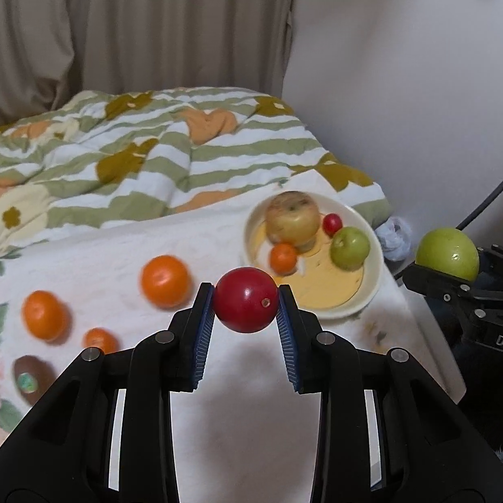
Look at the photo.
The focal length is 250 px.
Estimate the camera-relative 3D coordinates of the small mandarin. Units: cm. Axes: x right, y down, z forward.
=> (-14.6, 11.4, 20.0)
